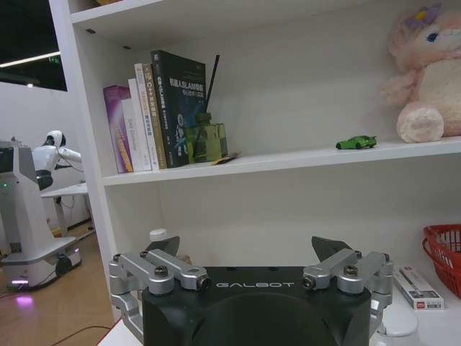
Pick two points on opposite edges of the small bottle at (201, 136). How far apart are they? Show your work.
Physical span ≈ 9.6 cm
Endpoints: (186, 139), (225, 134)
Span in the image = √((225 - 186)² + (139 - 134)²) = 39 px
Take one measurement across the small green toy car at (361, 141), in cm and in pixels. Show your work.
Physical span ≈ 7.4 cm
Endpoints: (337, 143), (376, 141)
Span in the image = √((376 - 337)² + (143 - 141)²) = 39 px
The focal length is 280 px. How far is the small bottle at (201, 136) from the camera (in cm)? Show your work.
Depth = focal length · physical span / span in the image = 280 · 9.6 / 39 = 68.9 cm
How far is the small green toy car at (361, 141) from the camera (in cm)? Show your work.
Depth = focal length · physical span / span in the image = 280 · 7.4 / 39 = 53.1 cm
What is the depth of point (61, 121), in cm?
443.1
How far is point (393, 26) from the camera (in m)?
0.657
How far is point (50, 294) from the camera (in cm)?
243.0
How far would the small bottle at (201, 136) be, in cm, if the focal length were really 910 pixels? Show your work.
Depth = focal length · physical span / span in the image = 910 · 9.6 / 39 = 224.0 cm
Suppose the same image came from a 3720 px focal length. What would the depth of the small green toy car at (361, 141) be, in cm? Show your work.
Depth = focal length · physical span / span in the image = 3720 · 7.4 / 39 = 705.8 cm
